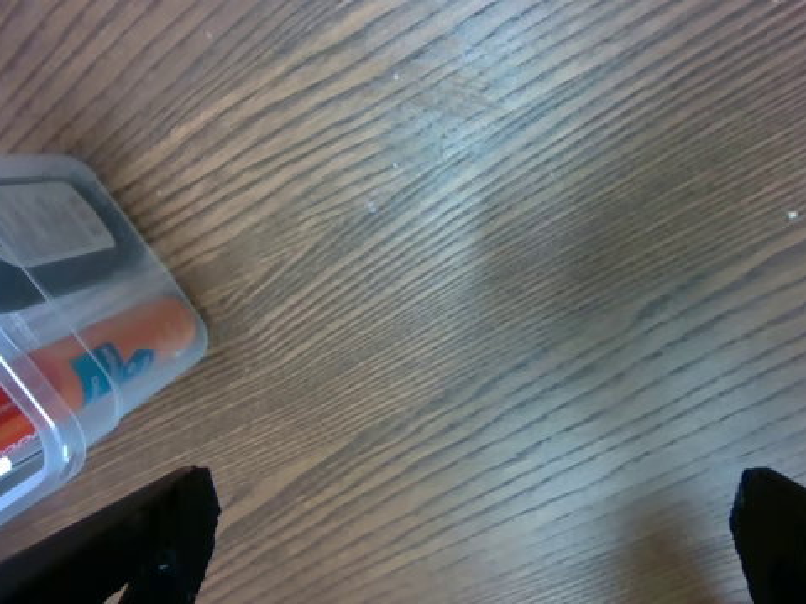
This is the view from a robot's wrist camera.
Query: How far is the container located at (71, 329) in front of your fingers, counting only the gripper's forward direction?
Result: The container located at (71, 329): 0.098 metres.
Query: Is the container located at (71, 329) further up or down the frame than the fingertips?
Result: The container located at (71, 329) is further up in the frame.
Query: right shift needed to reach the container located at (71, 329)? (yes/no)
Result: No.
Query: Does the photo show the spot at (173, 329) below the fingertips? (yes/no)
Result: No.
